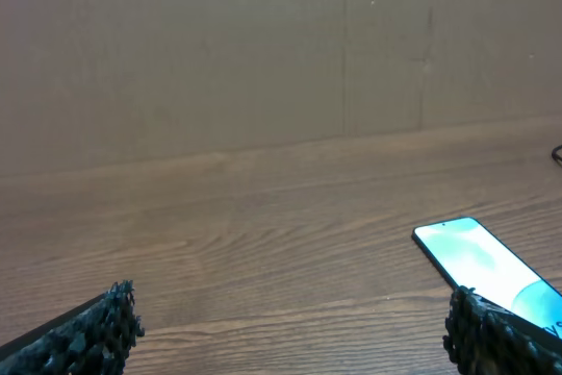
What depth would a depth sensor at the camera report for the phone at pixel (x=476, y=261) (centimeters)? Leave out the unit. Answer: 31.9
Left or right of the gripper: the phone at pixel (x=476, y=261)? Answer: right
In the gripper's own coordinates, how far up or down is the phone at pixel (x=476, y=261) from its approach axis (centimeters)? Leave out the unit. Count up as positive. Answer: -13.1
